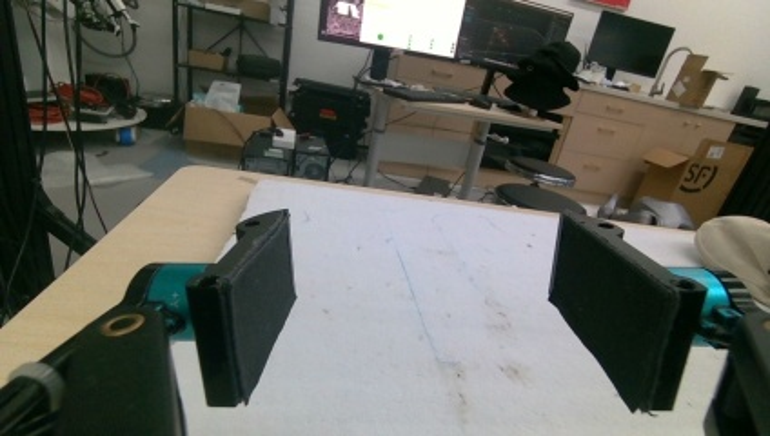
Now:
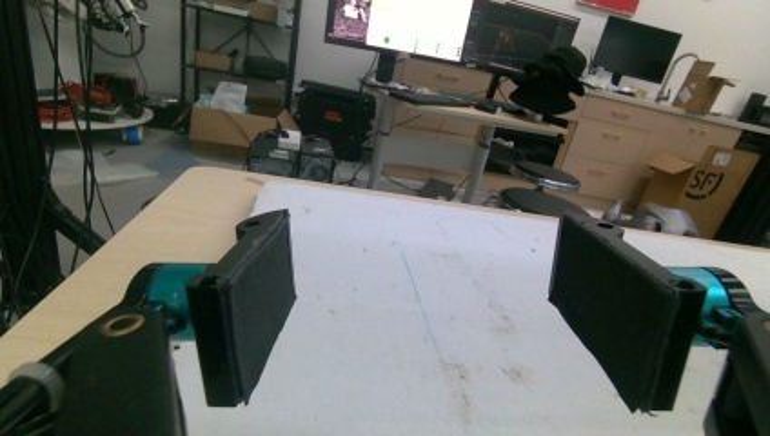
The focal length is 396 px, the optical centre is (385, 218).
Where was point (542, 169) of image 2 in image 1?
[537, 165]
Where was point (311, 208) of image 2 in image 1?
[306, 206]
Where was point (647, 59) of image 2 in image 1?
[640, 53]
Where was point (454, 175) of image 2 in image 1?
[450, 171]
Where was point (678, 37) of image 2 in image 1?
[671, 31]
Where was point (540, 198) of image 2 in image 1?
[536, 194]
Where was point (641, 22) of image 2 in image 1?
[635, 17]
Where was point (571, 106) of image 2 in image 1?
[565, 101]
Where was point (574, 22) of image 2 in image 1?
[568, 17]
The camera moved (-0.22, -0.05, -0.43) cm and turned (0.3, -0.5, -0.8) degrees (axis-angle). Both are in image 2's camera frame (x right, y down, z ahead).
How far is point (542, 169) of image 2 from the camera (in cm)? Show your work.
Same point in image 1: (537, 165)
Lens distortion: small
Without the rotation = (537, 165) rotated by (-0.3, 0.5, 0.8) degrees = (542, 169)
Parallax in x = 542 - 542 = 0 px, too small to triangulate
Depth by eye: about 188.4 cm
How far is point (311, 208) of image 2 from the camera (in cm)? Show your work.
Same point in image 1: (306, 206)
Lens distortion: small
Without the rotation = (306, 206) rotated by (-0.3, 0.5, 0.8) degrees = (310, 207)
Parallax in x = 310 - 311 = -1 px, too small to triangulate
Depth by eye: about 41.6 cm
